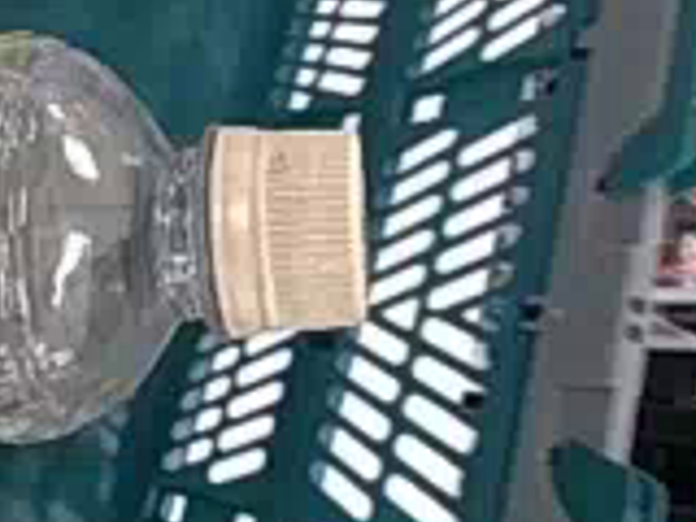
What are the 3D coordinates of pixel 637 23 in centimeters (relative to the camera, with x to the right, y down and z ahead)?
(9.2, -7.6, 30.5)

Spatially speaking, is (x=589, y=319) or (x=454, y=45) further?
(x=454, y=45)

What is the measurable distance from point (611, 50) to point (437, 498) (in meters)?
0.153

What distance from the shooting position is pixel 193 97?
45.4cm

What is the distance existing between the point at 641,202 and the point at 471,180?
7.0 centimetres

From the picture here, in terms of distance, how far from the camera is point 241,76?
471mm

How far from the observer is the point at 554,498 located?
0.872 feet

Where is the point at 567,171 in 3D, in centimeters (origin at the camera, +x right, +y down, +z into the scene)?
(6.9, -2.8, 30.1)

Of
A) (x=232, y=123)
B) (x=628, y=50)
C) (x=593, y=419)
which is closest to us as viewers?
(x=593, y=419)

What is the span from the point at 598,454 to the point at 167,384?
0.226 m

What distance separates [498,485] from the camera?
0.281 m

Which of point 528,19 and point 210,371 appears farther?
point 210,371

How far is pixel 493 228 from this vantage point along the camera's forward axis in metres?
0.321

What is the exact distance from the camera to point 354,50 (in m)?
0.423

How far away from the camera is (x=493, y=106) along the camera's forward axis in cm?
34.4

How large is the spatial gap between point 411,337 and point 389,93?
4.48 inches

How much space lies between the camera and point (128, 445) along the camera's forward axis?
1.377 feet

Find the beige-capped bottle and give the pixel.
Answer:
(67,241)
